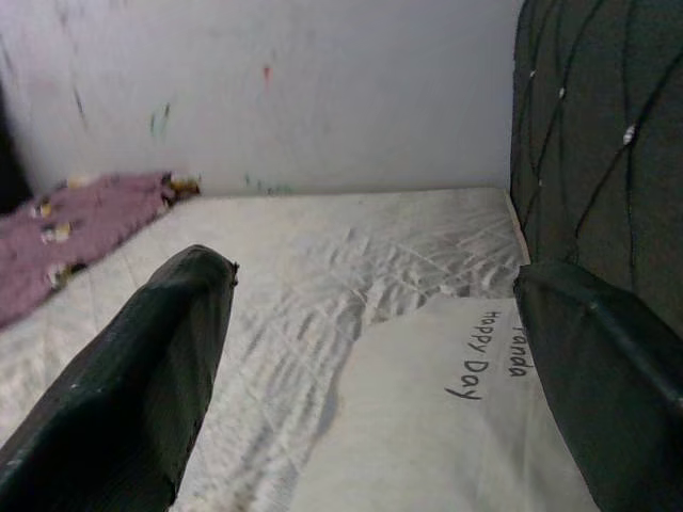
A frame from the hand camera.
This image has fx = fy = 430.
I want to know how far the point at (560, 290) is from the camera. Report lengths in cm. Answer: Its depth is about 8.3 cm.
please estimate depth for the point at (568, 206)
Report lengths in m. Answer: The point at (568, 206) sits about 0.583 m away.
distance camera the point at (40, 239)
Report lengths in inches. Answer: The depth is 50.3 in.
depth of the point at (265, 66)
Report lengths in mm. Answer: Somewhere near 1248 mm.
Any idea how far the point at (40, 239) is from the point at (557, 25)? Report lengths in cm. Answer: Around 139.8 cm.
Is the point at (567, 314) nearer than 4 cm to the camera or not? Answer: no
